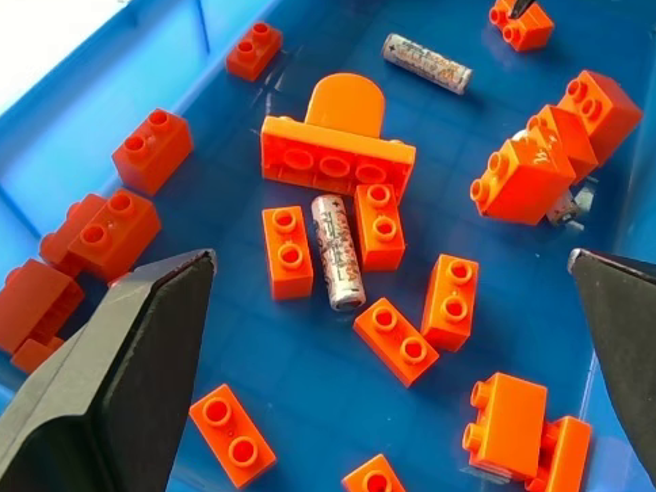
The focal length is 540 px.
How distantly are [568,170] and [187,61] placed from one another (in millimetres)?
164

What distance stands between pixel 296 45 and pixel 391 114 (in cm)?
6.1

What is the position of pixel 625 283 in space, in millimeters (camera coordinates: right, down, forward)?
(46, 6, 82)

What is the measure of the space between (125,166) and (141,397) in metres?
0.152

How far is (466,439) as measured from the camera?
0.564ft

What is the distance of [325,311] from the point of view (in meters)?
0.198

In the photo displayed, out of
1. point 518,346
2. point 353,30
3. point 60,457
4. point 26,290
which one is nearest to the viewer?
point 60,457

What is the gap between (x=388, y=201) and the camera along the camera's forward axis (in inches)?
7.94

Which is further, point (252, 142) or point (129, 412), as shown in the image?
point (252, 142)

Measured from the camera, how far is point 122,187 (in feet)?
0.697

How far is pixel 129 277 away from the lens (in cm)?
8.2

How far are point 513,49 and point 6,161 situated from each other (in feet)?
0.785

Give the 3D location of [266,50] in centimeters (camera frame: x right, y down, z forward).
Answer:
(-2.9, -9.1, 25.1)

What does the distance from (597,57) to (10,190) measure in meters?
0.281

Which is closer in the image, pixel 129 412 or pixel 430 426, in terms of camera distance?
pixel 129 412

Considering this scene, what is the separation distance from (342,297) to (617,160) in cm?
15.4

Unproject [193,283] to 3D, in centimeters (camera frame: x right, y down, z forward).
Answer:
(-2.2, 0.6, 8.9)

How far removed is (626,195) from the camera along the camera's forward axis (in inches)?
9.16

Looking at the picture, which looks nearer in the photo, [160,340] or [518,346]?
[160,340]

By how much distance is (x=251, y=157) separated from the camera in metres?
0.230

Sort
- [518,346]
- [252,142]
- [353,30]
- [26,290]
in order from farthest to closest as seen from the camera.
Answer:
[353,30], [252,142], [518,346], [26,290]

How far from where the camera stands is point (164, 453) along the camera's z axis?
0.251 ft

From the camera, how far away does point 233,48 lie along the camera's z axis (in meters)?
0.249
